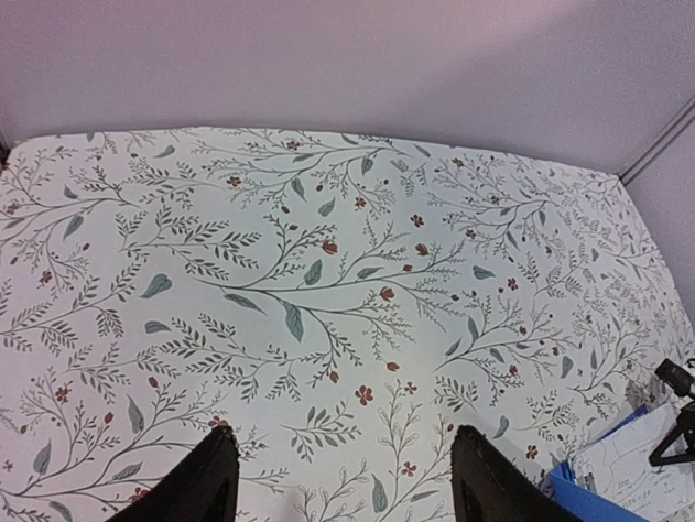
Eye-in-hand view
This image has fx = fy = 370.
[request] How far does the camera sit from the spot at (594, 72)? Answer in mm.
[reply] 440 mm
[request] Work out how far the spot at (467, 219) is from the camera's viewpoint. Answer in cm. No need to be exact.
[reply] 46 cm
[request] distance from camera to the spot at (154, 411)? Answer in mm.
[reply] 259 mm
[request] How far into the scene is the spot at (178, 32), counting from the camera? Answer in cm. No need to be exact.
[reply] 30 cm
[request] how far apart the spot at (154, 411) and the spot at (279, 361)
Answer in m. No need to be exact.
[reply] 0.11 m
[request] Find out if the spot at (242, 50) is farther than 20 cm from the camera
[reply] yes
